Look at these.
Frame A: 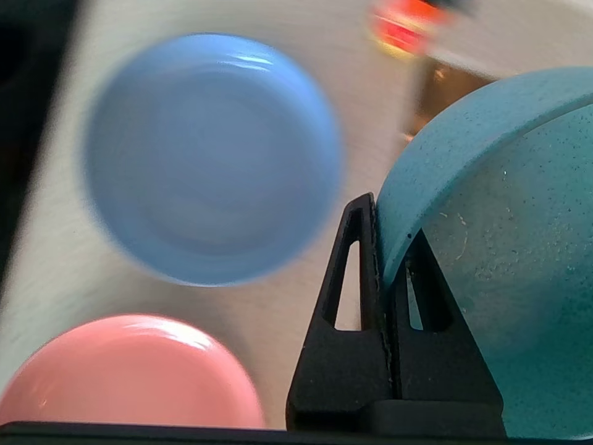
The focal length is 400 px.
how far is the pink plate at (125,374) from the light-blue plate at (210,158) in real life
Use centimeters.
Approx. 19.2cm
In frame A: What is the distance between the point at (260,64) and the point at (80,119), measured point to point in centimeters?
Approx. 15.6cm
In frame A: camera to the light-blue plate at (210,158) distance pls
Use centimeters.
Approx. 35.4cm
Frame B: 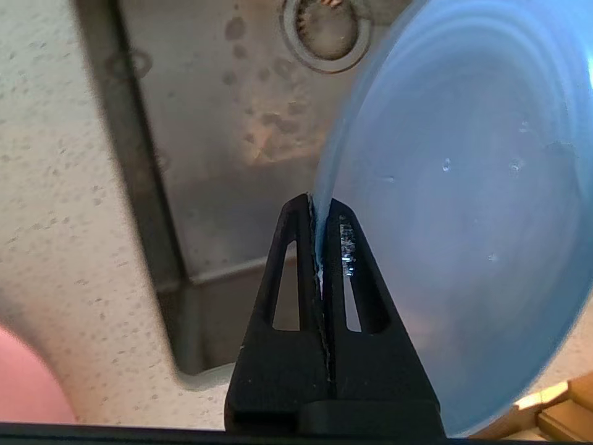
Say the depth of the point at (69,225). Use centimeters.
Approx. 24.2cm
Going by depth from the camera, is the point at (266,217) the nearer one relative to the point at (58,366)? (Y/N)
N
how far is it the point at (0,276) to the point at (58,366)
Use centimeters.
Approx. 6.8cm
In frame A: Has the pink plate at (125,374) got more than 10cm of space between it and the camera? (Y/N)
Y
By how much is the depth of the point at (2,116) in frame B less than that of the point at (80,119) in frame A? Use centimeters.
12.9cm
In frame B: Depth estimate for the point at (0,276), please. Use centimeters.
Approx. 23.2cm
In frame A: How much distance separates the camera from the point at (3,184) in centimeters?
Approx. 34.5cm
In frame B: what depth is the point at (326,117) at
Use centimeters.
Approx. 50.5cm
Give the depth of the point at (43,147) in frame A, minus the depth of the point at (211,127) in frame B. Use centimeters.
-11.3cm
